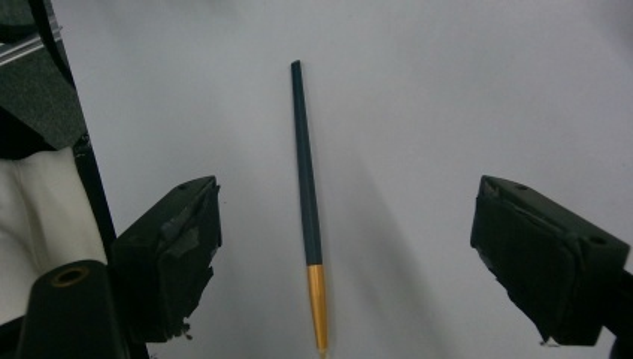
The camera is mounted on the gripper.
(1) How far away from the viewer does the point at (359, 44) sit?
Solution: The depth is 17.9 cm.
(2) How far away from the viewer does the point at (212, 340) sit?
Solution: The depth is 15.2 cm.
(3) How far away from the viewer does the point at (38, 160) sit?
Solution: The depth is 29.9 cm.
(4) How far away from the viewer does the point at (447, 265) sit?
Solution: The depth is 15.0 cm.
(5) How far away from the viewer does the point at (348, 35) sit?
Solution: The depth is 18.1 cm.
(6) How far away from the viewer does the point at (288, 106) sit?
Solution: The depth is 17.5 cm.
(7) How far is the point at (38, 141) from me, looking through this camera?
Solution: 37.8 cm from the camera.
